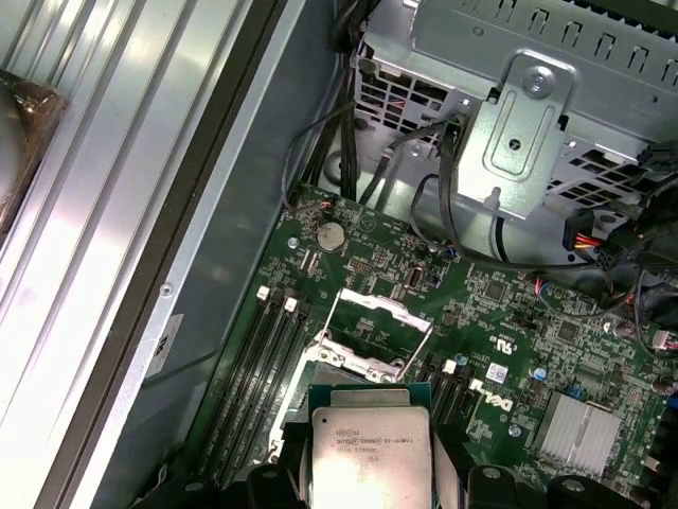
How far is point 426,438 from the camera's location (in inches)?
5.90

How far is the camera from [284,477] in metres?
0.111

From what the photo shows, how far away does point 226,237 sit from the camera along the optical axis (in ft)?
0.715

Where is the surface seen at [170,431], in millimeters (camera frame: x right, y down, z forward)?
(-108, 110, 270)

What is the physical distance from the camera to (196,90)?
339mm

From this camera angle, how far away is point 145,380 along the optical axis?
18.7 centimetres

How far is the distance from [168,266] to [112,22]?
0.972 feet

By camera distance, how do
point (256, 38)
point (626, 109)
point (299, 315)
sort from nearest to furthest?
point (256, 38)
point (626, 109)
point (299, 315)

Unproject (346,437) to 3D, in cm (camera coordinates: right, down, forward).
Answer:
(0.3, 6.3, 14.9)

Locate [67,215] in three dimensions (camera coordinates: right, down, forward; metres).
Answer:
(-0.218, -0.036, 0.335)

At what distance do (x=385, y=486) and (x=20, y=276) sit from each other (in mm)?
336

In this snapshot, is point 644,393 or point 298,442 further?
point 644,393

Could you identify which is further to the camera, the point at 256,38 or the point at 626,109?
the point at 626,109

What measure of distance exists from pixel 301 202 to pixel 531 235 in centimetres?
17.3

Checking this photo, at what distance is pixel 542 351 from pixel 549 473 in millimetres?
84

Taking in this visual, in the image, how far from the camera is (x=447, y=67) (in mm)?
227

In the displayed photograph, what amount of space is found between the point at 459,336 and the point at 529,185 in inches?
4.79

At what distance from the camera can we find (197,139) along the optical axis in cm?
15.6

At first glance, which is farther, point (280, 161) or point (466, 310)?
point (466, 310)

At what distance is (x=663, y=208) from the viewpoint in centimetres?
22.4

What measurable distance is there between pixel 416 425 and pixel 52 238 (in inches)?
12.84

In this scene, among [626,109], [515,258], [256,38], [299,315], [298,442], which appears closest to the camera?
[298,442]

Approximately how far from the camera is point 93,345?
0.331 meters
